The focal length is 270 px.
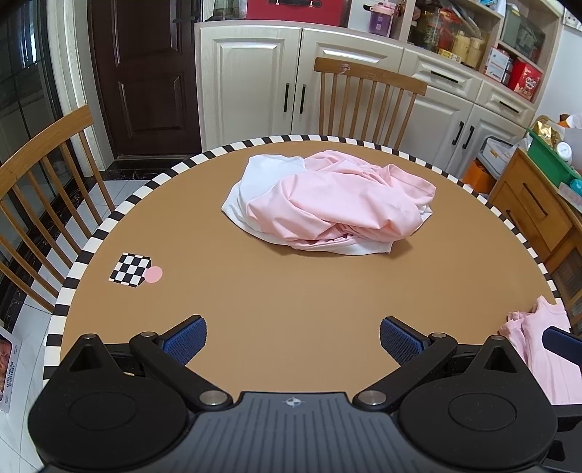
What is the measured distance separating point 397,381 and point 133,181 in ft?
6.47

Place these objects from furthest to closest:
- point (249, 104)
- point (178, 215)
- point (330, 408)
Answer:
point (249, 104) → point (178, 215) → point (330, 408)

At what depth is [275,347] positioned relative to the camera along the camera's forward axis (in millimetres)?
269

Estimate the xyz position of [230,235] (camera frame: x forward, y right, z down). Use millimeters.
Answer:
(361, -86, -24)

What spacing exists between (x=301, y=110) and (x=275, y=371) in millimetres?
1089

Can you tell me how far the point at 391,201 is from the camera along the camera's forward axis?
0.34m

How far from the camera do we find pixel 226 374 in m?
0.24

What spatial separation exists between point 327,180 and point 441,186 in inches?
12.13

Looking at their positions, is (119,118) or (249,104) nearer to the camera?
(249,104)

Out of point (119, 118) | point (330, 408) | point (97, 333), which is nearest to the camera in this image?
point (330, 408)

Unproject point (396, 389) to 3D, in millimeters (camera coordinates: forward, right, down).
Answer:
(62, 27, 36)

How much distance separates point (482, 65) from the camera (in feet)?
2.69

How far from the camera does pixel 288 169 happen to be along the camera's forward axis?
40.1 centimetres

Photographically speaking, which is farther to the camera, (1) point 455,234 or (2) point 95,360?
(1) point 455,234

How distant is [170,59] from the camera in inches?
48.57

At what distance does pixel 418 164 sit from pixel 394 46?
2.261 ft

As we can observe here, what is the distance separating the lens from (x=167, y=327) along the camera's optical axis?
268 mm

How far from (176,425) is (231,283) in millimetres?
271

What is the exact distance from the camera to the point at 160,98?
1.43m

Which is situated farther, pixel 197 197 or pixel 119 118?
pixel 119 118

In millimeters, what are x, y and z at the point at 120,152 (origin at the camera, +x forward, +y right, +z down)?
(1711, -1358, -789)

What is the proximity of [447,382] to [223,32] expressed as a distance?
1221 mm

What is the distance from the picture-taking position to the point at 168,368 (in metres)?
0.07
